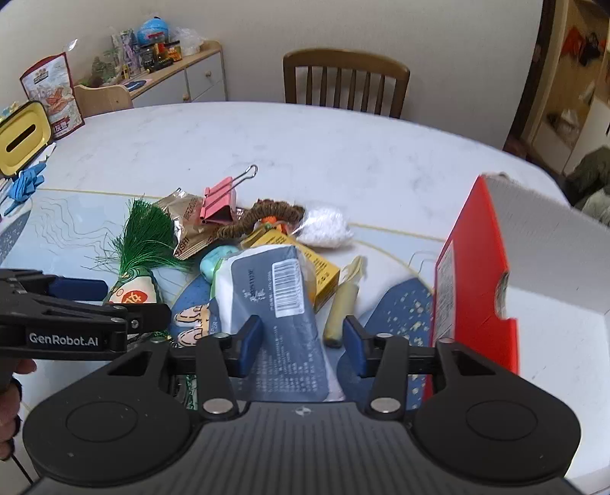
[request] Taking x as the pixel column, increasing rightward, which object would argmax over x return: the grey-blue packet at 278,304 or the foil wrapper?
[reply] the grey-blue packet
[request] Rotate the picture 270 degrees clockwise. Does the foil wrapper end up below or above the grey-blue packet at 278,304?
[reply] below
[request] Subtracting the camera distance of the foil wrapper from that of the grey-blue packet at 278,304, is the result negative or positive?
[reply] negative
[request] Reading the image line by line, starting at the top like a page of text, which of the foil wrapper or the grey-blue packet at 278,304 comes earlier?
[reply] the foil wrapper
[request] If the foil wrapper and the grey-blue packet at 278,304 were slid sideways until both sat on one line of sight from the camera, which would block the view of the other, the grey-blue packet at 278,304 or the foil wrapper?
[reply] the grey-blue packet
